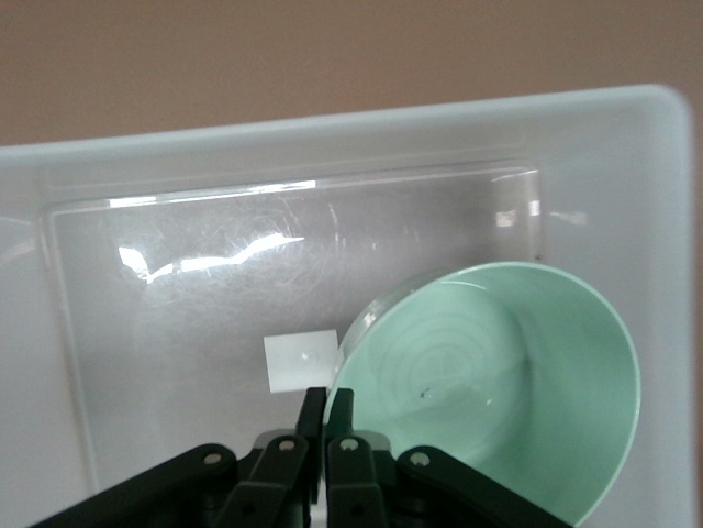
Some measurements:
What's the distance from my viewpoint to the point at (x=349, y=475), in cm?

10.0 centimetres

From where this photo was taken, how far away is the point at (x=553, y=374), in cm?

18.7 centimetres

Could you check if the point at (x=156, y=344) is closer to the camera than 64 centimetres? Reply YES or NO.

YES

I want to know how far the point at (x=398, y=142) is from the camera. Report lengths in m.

0.234 metres

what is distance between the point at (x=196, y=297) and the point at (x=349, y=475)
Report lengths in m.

0.184 metres

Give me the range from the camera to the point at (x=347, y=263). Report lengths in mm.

256 millimetres

